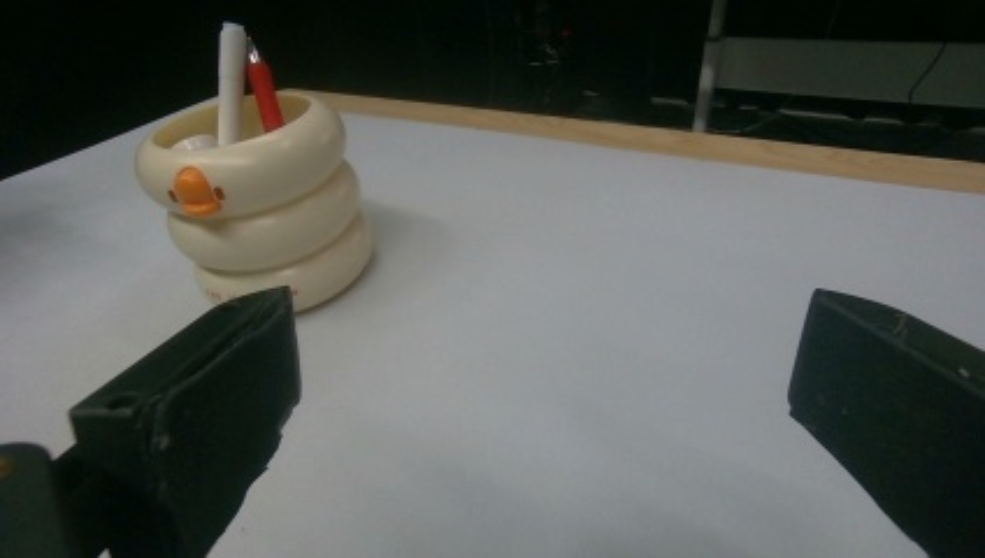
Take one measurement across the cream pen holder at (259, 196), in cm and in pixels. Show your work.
True span ~ 9.7 cm
Edge pixels: (168, 231), (357, 179)
Span in pixels = sqrt((357 - 168)**2 + (231 - 179)**2) = 196 px
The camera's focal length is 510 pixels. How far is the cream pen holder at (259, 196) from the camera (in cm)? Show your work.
Depth = focal length * true span / span in pixels = 510 * 9.7 / 196 = 25.2 cm
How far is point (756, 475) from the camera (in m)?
0.187
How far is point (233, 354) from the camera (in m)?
0.067
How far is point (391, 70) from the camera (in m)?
1.628
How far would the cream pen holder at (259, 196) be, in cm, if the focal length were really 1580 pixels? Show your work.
Depth = focal length * true span / span in pixels = 1580 * 9.7 / 196 = 78.2 cm
